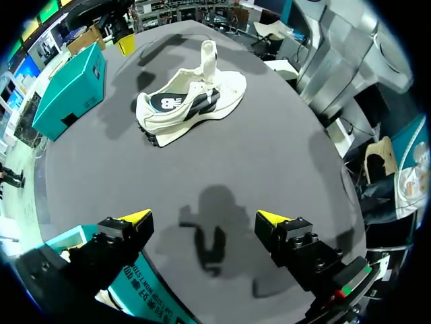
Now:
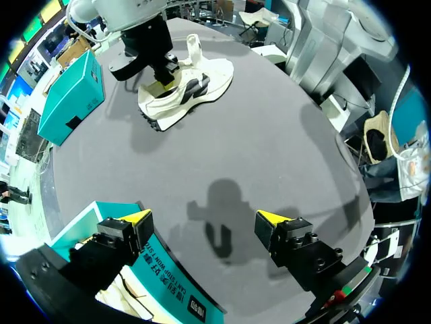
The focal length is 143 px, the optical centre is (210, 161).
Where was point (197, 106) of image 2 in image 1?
[202, 123]
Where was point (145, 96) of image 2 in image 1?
[146, 108]
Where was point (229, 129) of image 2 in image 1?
[234, 152]
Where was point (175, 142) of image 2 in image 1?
[173, 160]
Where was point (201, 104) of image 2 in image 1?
[206, 121]
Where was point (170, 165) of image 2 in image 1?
[165, 186]
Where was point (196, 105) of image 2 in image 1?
[202, 122]
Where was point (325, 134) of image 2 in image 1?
[332, 164]
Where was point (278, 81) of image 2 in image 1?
[290, 101]
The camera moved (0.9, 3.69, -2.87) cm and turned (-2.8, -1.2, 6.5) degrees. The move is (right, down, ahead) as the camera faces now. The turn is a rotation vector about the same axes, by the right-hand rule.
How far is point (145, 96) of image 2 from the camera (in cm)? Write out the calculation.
Match in image 1: (146, 108)
Lens distortion: too large to triangulate
Estimated depth ≈ 25.7 cm
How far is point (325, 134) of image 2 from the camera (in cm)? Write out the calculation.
Match in image 1: (332, 164)
Lens distortion: too large to triangulate
Estimated depth ≈ 33.3 cm
